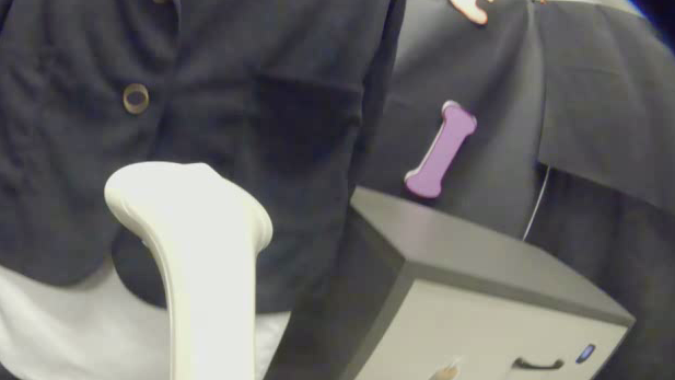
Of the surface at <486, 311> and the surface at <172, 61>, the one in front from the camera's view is the surface at <172, 61>.
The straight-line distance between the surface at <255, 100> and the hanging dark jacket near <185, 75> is 6.2 centimeters.
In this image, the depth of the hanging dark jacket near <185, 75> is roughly 26.3 centimeters.
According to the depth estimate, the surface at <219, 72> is 27.2 centimeters from the camera.
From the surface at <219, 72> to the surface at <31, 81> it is 17.3 centimeters.
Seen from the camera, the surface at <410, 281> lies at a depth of 27.5 centimeters.
